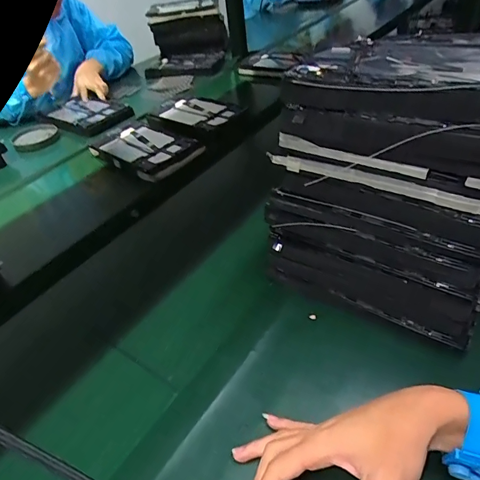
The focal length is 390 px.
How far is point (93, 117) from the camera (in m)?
1.041
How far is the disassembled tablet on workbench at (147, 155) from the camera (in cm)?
90.3
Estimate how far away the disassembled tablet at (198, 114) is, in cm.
99.8
